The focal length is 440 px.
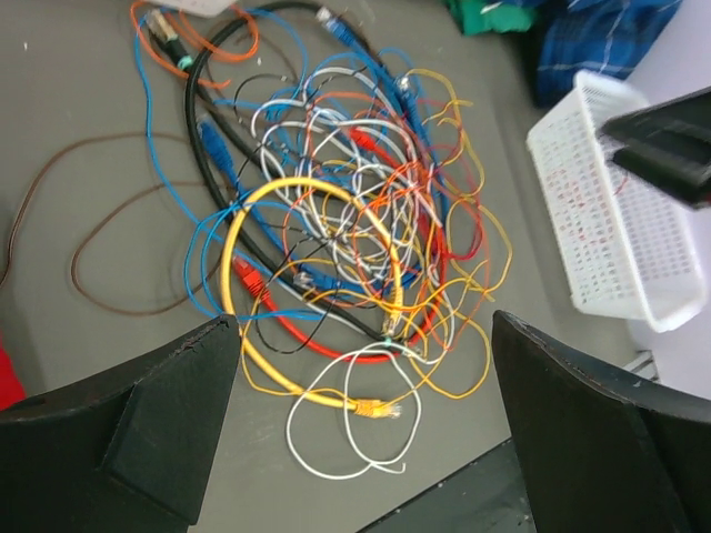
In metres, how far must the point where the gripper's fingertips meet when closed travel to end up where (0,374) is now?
0.194

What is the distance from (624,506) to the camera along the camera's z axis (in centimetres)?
7.3

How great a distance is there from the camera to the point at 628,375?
0.090 meters

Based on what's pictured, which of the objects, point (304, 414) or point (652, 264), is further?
point (652, 264)

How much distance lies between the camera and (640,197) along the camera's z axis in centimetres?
71.0

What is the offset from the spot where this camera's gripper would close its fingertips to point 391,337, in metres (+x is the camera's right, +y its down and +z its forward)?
(0.026, 0.044, 0.241)

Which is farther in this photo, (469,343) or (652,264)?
(652,264)

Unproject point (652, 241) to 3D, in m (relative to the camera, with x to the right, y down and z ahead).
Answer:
(0.478, -0.042, 0.704)

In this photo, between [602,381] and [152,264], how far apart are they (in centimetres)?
27.8

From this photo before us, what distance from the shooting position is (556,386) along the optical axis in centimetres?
9.8

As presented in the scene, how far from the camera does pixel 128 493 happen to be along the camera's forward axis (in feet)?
0.266

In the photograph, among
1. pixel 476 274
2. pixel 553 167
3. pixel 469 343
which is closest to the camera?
pixel 469 343

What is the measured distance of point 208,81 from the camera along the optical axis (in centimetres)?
34.2

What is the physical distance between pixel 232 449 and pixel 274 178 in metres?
0.209

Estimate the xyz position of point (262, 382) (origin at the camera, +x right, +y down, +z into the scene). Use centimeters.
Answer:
(-7.2, 8.4, 31.7)

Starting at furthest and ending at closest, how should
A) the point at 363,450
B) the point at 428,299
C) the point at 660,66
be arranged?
the point at 660,66, the point at 428,299, the point at 363,450

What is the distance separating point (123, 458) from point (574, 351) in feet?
0.330

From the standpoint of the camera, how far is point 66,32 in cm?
28.8

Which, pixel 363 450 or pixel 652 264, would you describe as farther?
pixel 652 264

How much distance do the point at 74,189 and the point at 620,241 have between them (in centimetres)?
55.6

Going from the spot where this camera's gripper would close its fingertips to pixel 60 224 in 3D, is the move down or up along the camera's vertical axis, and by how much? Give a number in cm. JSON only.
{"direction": "up", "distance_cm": 4.5}

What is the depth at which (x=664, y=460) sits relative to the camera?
2.46 inches

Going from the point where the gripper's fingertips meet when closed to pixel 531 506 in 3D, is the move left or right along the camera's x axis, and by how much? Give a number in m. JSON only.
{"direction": "right", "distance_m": 0.044}

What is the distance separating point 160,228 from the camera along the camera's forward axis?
11.71 inches

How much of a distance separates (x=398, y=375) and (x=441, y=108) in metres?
0.328

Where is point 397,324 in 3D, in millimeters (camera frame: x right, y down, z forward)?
(33, 53, 403)

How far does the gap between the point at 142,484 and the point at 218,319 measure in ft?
0.184
